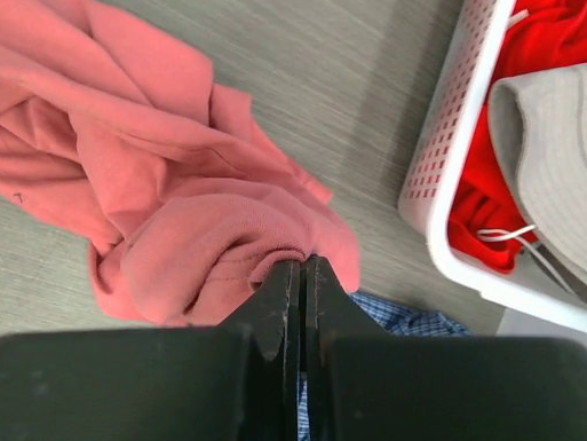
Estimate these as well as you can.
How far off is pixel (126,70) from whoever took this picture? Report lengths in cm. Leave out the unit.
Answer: 26.0
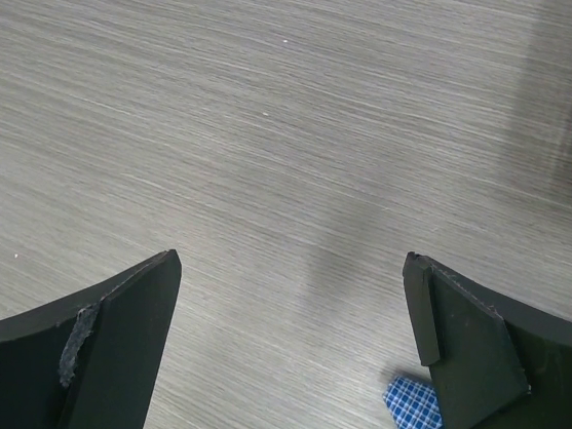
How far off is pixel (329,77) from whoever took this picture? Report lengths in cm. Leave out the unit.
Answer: 32.4
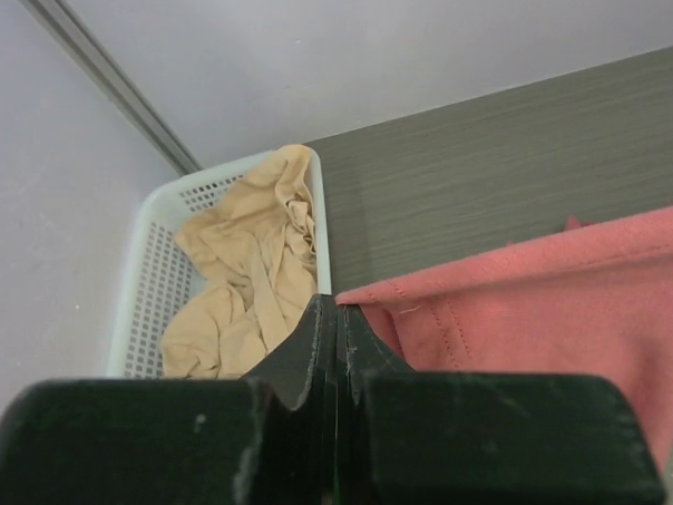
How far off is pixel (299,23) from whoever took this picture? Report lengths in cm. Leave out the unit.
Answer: 54.7
